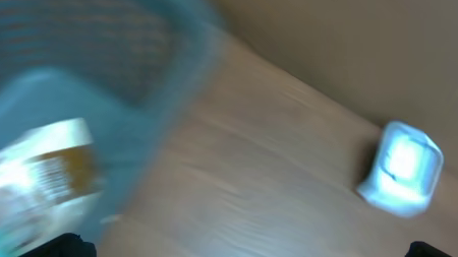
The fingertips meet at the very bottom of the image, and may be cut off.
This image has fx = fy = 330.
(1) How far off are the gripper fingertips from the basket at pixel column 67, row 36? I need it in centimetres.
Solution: 42.9 centimetres in a straight line.
